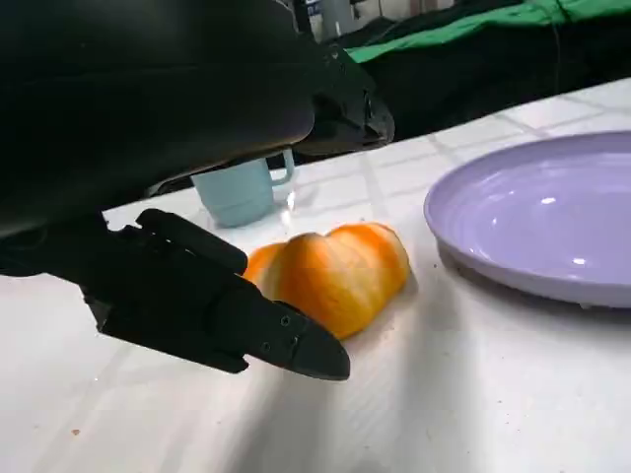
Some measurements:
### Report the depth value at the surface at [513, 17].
69.3 cm

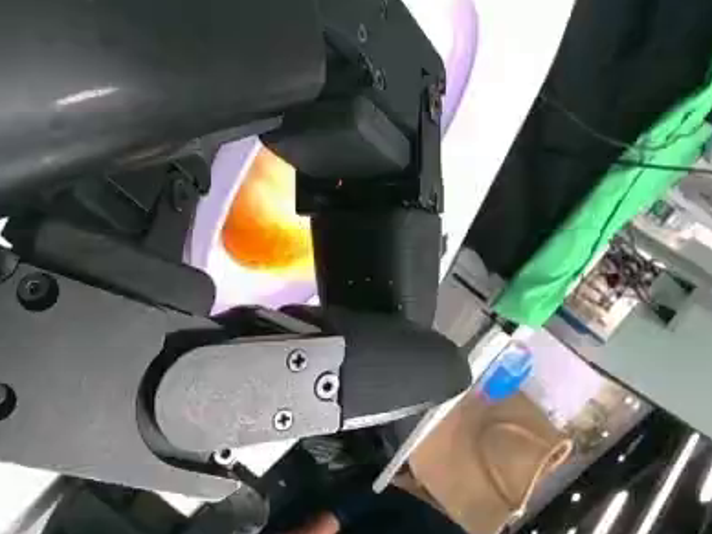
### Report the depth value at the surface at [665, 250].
155.4 cm

